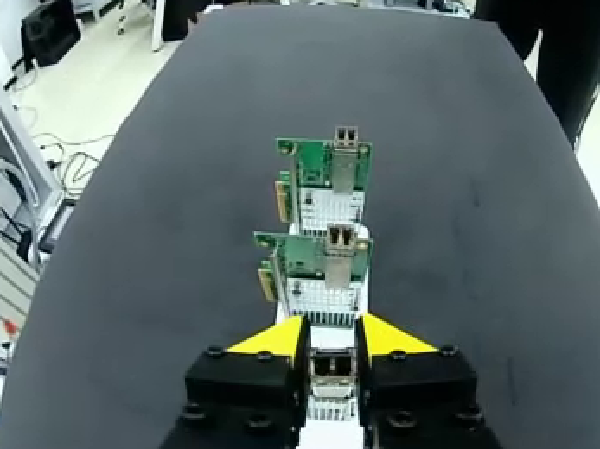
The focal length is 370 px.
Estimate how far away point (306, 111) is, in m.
0.498
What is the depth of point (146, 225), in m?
0.368
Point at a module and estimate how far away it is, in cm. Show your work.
Position in the image: (320, 194)
Edge pixels: (277, 181), (367, 181)
Apparent size = 367 - 277 = 90 px
Real size: about 6.6 cm
Depth = focal length * real size / apparent size = 370 * 6.6 / 90 = 27.1 cm
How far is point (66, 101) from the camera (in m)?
1.883
